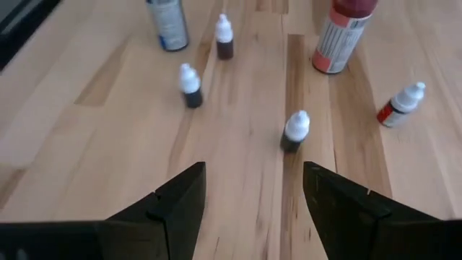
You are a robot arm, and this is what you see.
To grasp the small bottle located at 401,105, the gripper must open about 0.017 m.
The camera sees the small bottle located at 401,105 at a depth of 0.194 m.
